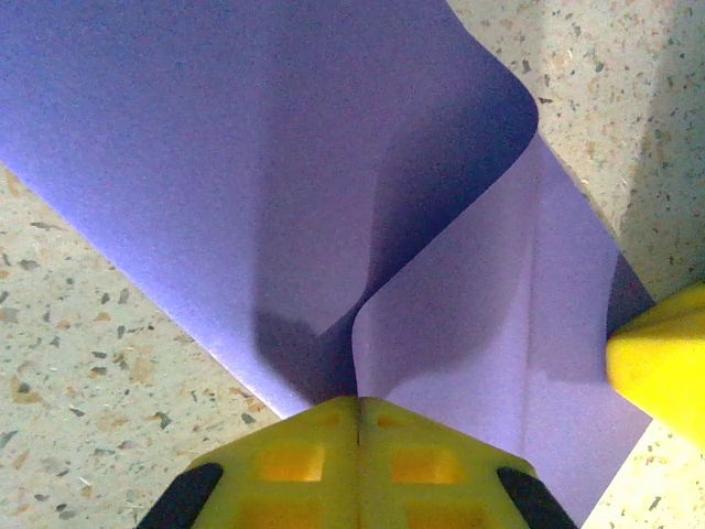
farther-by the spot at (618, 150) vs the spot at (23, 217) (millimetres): 41
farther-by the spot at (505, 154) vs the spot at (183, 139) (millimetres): 22
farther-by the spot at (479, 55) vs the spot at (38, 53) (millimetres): 28
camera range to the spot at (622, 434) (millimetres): 125
